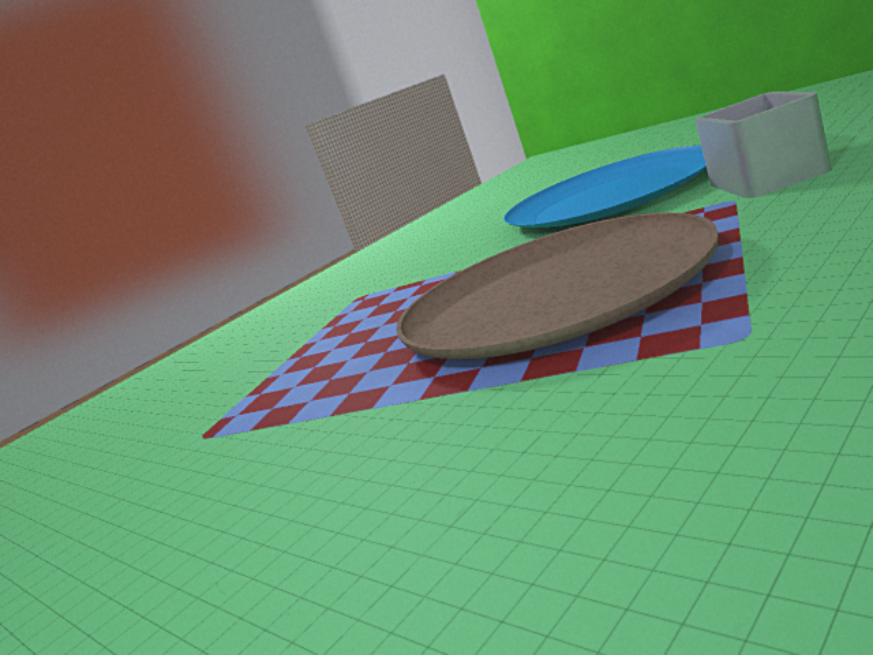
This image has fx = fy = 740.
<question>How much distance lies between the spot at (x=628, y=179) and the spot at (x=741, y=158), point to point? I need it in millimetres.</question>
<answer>233mm</answer>
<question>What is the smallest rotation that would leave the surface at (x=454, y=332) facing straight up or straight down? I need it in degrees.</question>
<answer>0°</answer>
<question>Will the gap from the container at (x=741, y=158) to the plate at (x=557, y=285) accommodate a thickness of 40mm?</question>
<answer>yes</answer>
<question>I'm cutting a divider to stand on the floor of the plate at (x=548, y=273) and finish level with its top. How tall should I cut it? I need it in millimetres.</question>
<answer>14mm</answer>
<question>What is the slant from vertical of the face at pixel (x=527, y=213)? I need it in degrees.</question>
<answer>69°</answer>
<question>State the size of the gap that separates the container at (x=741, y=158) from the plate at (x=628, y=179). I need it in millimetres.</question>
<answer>7mm</answer>
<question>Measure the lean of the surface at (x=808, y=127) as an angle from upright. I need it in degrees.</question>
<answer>0°</answer>
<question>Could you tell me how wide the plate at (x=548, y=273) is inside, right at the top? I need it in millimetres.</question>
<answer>221mm</answer>
